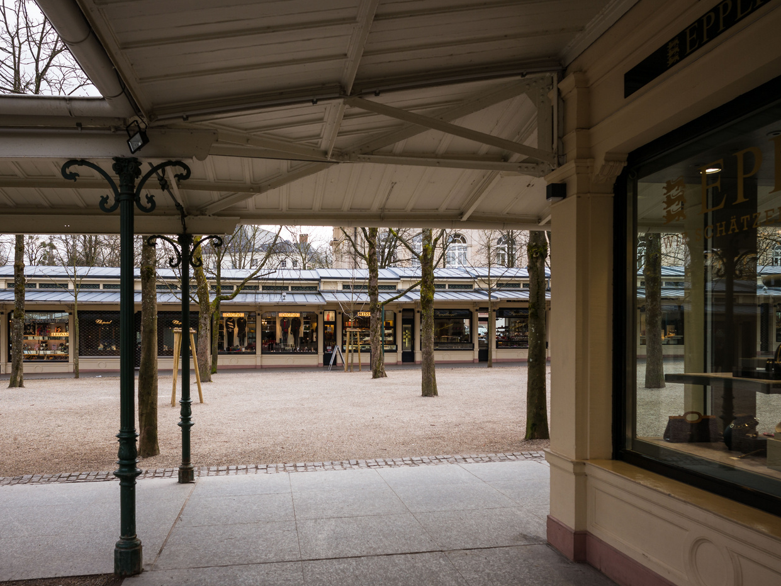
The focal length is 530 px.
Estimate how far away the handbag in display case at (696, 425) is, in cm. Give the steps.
Endpoints: (663, 434), (721, 434)
True size ~ 37.1 cm
Size in pixels = 721 - 663 = 58 px
Distance from the camera = focal length * true size / size in pixels = 530 * 37.1 / 58 = 339.0 cm
